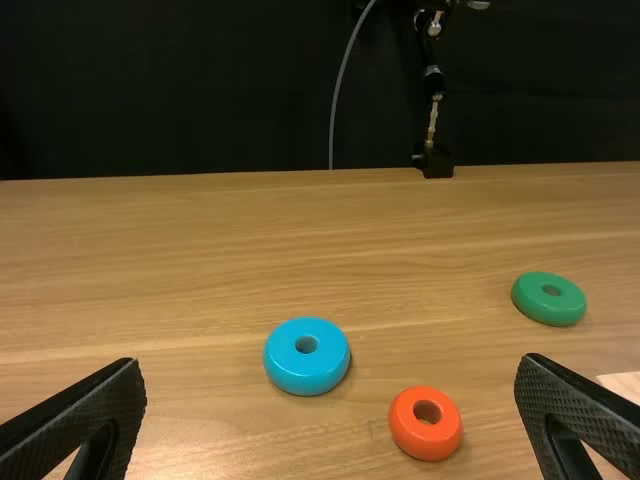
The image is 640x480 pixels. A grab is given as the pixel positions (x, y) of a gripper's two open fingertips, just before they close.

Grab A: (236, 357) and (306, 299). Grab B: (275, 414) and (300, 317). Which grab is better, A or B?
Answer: B

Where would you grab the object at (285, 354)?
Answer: [[250, 361], [363, 361]]

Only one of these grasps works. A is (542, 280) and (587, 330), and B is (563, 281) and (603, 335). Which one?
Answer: A

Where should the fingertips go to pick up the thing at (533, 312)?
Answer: [[499, 286], [596, 323]]

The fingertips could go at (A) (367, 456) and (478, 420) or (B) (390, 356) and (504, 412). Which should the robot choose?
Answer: A

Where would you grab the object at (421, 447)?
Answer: [[371, 411], [477, 454]]

